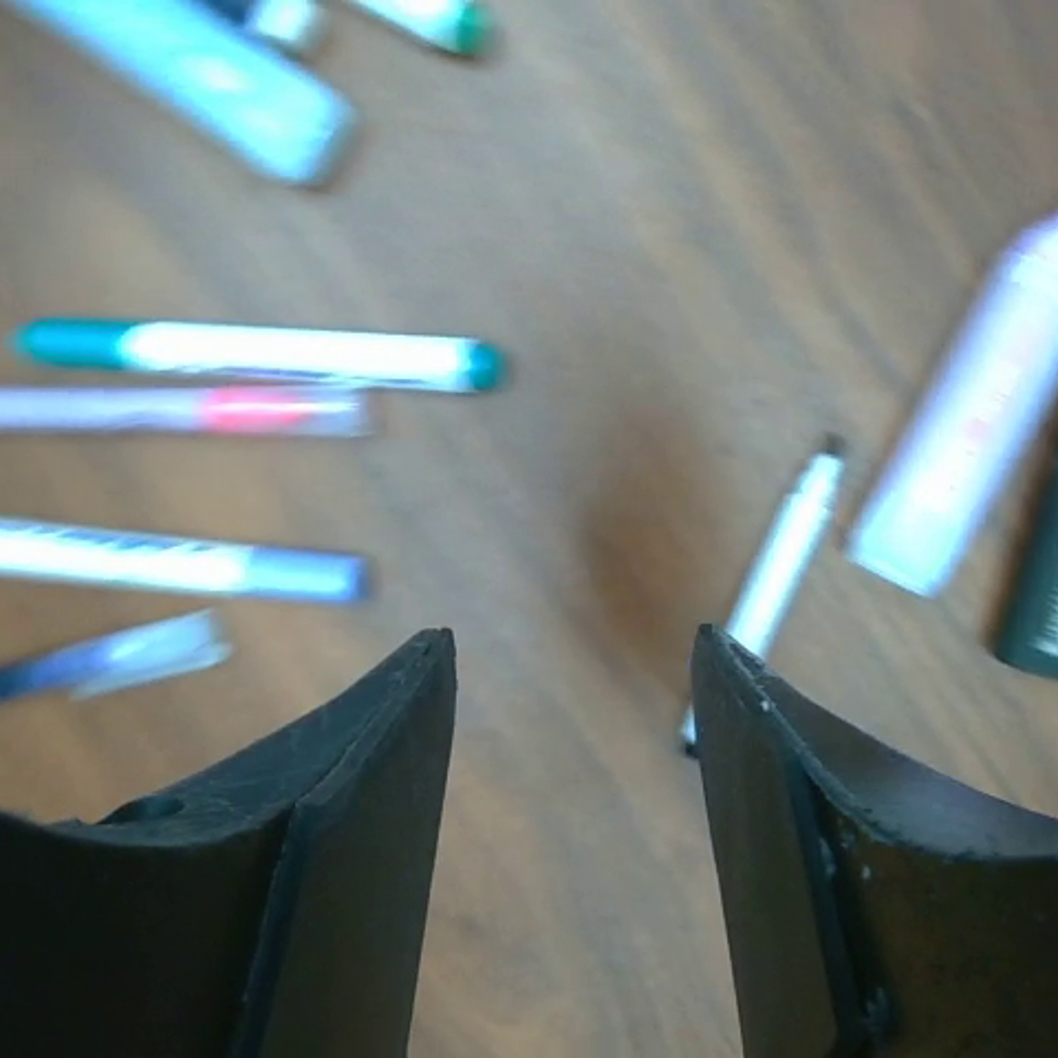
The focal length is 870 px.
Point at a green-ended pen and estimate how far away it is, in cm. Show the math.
Position in the image: (338, 358)
Edges: (14, 337), (502, 367)
Apparent size = sqrt((502 - 14)^2 + (367 - 337)^2) = 489 px
True size ≈ 12.7 cm
Depth = focal length * true size / apparent size = 870 * 12.7 / 489 = 22.6 cm
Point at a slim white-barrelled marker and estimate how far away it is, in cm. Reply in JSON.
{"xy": [805, 516], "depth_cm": 21.1}
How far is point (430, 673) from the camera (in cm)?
12.5
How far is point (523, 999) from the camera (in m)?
0.24
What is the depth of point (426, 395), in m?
0.22
